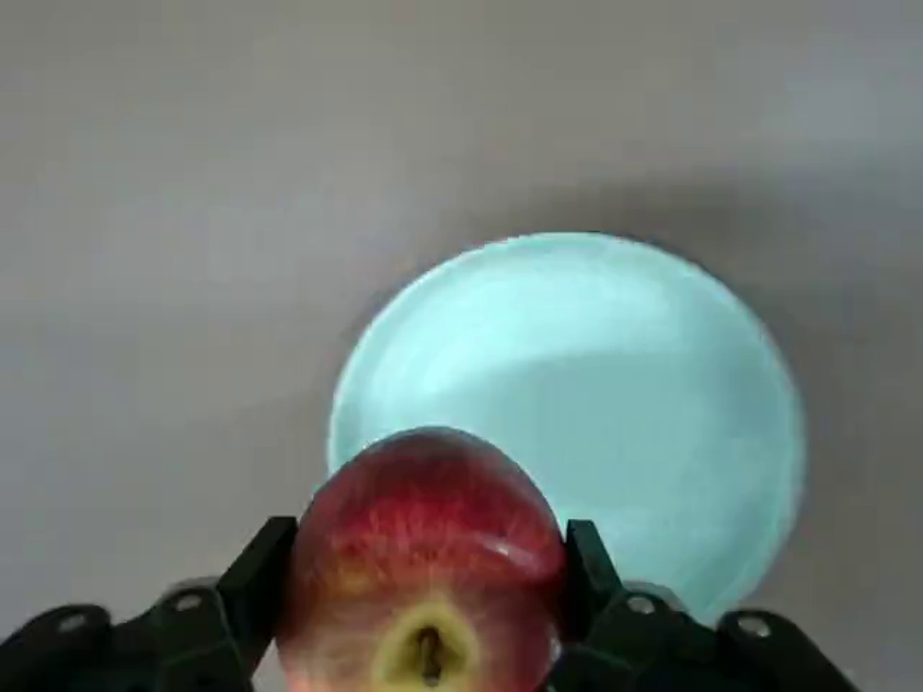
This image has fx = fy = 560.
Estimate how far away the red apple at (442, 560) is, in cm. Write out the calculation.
Physical span: about 6.1 cm
Opposite edges: (292, 560), (564, 560)
Span in the image = 564 - 292 = 272 px
Distance from the camera = focal length * physical span / span in the image = 560 * 6.1 / 272 = 12.6 cm
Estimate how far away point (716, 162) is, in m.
0.232
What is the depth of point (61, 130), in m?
0.253
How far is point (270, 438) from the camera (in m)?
0.275
